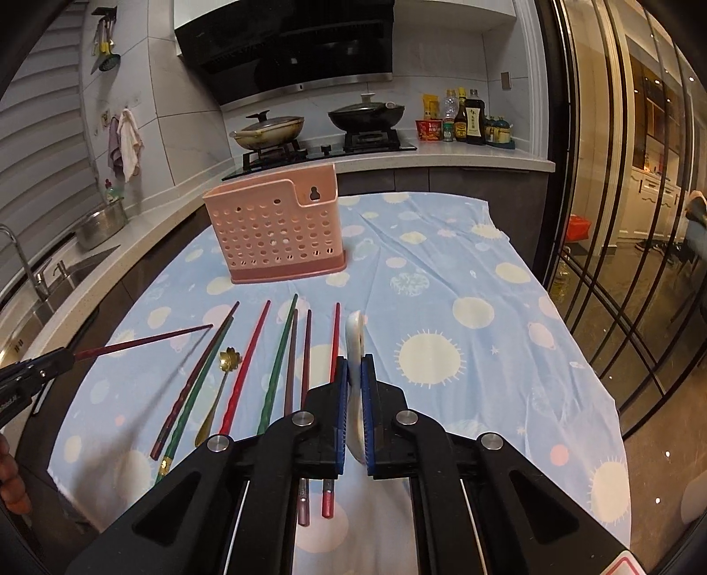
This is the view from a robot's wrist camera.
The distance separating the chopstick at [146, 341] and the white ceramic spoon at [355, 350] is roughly 36.9 cm.
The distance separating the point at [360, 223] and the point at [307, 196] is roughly 16.0 cm.
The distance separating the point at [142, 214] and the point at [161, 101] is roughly 46.7 cm.
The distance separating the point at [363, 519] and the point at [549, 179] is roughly 117.0 cm.
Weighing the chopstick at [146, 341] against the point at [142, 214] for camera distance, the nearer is the chopstick at [146, 341].
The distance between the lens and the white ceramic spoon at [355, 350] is 11.1 cm.
